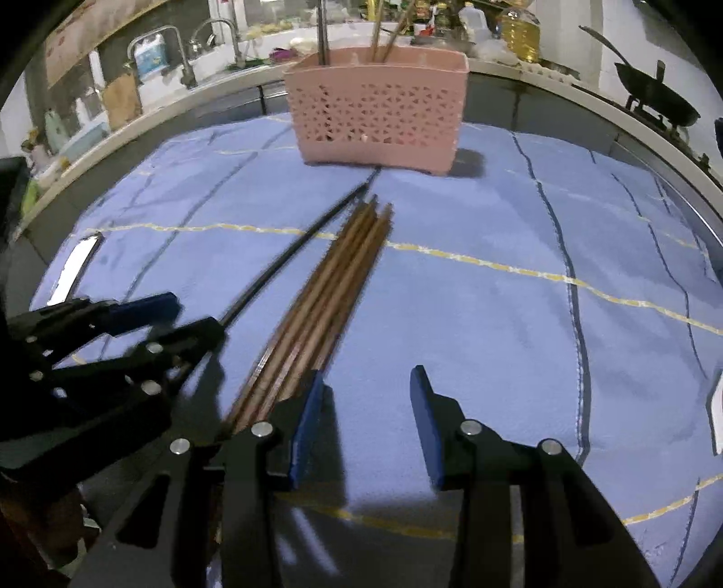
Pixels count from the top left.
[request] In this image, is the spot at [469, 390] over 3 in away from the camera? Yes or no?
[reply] Yes.
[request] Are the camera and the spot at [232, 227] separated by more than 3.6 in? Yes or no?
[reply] Yes.
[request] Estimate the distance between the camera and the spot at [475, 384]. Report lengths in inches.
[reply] 4.9
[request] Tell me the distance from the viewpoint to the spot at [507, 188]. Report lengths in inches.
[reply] 8.5
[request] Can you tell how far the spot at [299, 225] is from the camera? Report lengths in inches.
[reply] 7.7
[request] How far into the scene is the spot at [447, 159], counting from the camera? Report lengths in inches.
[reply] 8.4
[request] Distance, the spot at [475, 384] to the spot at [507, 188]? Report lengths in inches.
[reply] 7.5
